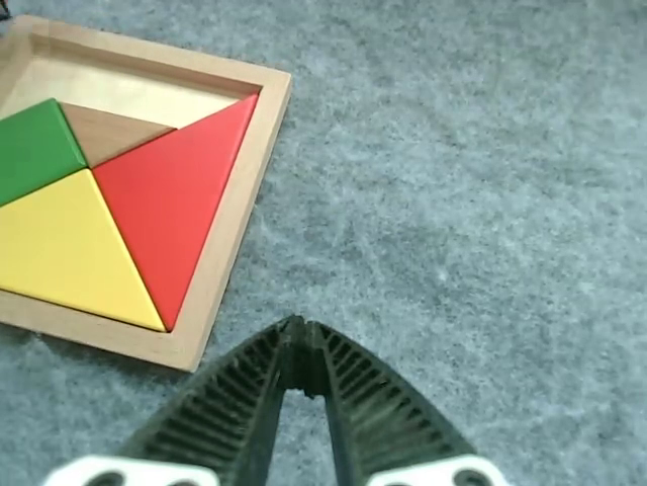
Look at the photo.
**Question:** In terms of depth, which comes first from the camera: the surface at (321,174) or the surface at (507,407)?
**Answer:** surface at (507,407)

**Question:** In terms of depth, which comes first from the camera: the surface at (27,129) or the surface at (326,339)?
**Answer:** surface at (326,339)

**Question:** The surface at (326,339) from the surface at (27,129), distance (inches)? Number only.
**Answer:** 5.5

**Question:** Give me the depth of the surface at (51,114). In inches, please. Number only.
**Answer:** 6.8

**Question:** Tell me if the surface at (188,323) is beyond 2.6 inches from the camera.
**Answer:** Yep.

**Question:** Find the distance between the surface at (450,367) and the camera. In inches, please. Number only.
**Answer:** 6.1

